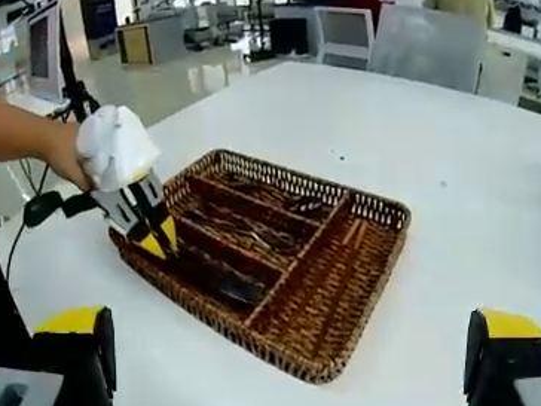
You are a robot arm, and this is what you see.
the basket at <332, 289> depth value: 36.2 cm
the point at <207, 249> depth: 41.3 cm
farther one between the point at <231, 286> and the point at <474, 359>: the point at <231, 286>
the point at <283, 168> camera depth: 48.6 cm
the basket at <332, 289> → the point at <283, 189> length: 20.2 cm
z offset the point at <128, 371> from the point at <489, 354>: 22.7 cm
